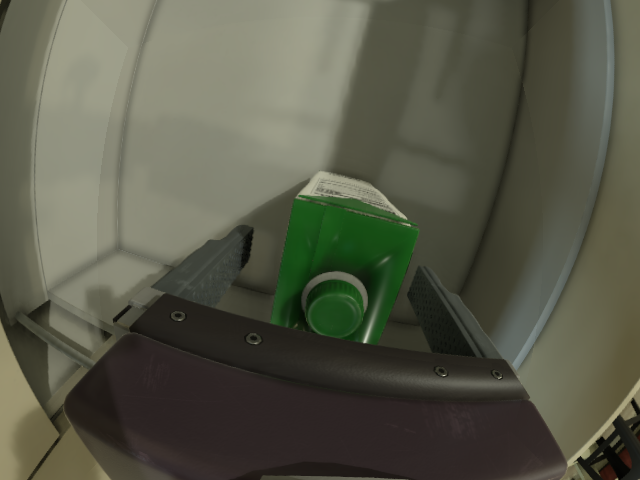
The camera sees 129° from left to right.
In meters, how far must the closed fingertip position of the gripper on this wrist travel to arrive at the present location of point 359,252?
0.059

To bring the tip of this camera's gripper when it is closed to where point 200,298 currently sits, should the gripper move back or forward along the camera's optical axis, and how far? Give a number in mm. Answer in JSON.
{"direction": "back", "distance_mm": 79}

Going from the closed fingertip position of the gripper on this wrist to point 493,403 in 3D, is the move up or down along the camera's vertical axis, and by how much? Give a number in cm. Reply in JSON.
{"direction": "down", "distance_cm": 2.7}

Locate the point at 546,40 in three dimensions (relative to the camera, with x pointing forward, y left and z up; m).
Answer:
(0.194, -0.261, 0.230)

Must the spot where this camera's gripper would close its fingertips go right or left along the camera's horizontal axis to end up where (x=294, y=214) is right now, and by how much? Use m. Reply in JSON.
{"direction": "left", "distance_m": 0.020}

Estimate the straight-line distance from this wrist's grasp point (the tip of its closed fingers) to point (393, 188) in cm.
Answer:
15.8

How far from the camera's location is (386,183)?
0.998 feet

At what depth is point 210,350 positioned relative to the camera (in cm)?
5.8

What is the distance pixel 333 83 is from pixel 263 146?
0.104 m

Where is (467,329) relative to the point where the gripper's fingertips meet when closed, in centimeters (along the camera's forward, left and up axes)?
(-7.4, -5.7, -2.5)

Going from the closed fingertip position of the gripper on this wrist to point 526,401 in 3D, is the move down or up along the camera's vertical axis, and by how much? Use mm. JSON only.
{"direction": "down", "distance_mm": 30}

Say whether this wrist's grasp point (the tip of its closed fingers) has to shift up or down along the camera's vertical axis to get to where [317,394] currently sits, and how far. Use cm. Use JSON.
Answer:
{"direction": "down", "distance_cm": 1.6}

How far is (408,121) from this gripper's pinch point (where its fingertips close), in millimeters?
195

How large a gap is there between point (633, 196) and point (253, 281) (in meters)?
0.400

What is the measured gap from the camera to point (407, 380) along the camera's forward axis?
2.44 inches

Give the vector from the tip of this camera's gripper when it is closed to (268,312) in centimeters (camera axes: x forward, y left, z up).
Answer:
(13.1, 6.8, -6.8)

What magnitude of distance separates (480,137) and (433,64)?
0.328 feet

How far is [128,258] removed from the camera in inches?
13.19

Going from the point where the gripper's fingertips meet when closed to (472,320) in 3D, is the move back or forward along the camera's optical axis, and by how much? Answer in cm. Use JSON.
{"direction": "back", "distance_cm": 6.5}

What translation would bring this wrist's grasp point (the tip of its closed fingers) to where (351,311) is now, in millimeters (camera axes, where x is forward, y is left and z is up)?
(-64, -5, -16)
